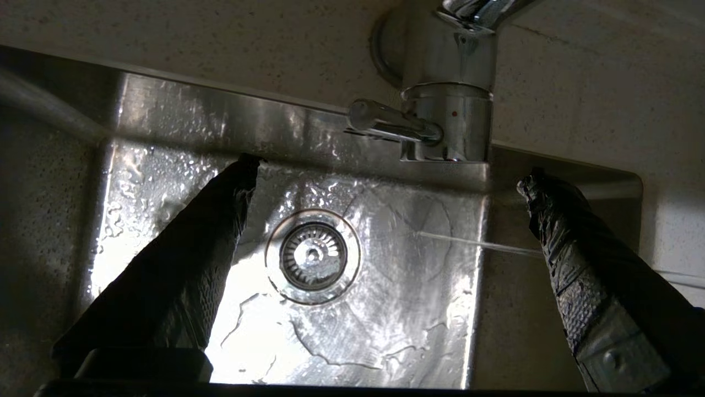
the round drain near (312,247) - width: 11cm
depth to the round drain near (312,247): 44cm
